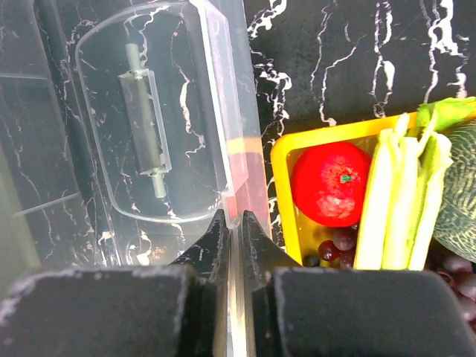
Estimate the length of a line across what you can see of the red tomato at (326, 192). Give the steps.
True size ≈ 7.0 cm
Edges: (321, 224), (335, 142)
Apparent size = √((335 − 321)² + (224 − 142)²) = 83 px
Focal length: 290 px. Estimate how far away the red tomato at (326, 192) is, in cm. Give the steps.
Depth = focal length × true size / apparent size = 290 × 7.0 / 83 = 24.5 cm
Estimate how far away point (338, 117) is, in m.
0.286
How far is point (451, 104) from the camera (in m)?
0.207
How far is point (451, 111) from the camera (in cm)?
21.1
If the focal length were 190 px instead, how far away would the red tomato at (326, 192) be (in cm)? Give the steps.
Depth = focal length × true size / apparent size = 190 × 7.0 / 83 = 16.0 cm
